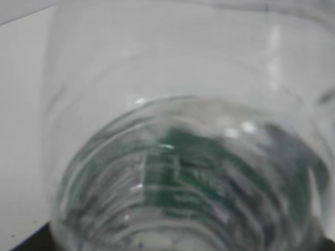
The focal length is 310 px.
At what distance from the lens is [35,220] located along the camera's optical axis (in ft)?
0.548

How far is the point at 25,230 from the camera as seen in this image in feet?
0.529

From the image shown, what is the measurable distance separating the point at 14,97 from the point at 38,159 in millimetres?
100

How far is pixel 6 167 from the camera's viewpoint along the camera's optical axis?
0.202m

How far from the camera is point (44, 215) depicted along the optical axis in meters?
0.170

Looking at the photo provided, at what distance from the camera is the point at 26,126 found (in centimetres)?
24.3

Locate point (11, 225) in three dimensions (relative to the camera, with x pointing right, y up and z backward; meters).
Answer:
(-0.080, -0.051, -0.164)

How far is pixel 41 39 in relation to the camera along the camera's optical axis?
0.421m

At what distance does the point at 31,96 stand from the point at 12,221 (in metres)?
0.147

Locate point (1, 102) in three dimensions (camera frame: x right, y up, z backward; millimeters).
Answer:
(-143, 20, -273)

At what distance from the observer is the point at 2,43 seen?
1.317 ft

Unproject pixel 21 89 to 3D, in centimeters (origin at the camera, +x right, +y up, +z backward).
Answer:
(-13.6, 3.4, -29.5)

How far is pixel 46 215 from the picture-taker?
17.0 cm

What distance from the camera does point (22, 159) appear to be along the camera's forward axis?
0.684 ft
